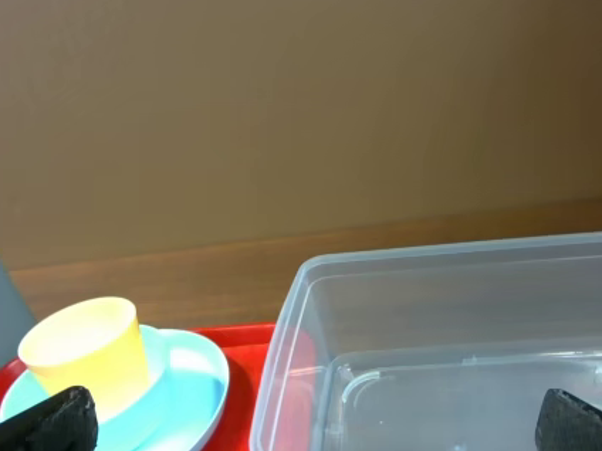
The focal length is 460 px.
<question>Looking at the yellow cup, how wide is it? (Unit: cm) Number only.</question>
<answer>7.2</answer>
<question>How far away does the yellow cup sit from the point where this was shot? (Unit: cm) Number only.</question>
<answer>31.3</answer>
